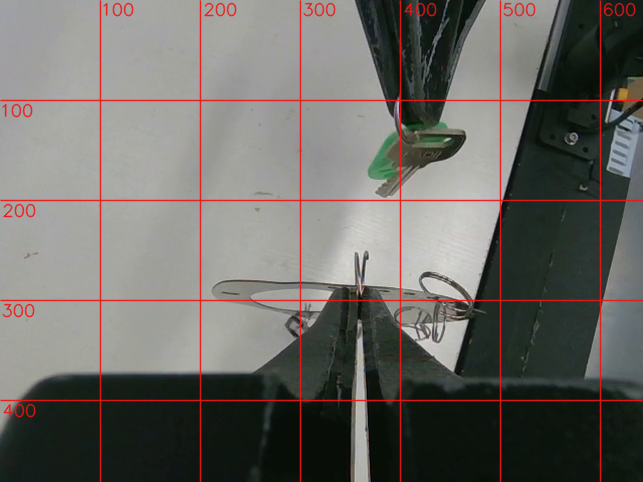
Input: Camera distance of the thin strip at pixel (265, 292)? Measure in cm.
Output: approximately 42.2 cm
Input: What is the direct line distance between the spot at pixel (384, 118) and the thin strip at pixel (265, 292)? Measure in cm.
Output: approximately 21.2 cm
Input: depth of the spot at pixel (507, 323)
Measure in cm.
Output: approximately 42.3 cm
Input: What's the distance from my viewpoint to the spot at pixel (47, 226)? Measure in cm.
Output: approximately 42.7 cm
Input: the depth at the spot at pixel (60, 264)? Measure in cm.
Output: approximately 42.3 cm
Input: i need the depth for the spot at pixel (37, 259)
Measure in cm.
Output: approximately 42.3 cm
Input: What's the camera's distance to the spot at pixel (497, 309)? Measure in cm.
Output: approximately 42.5 cm
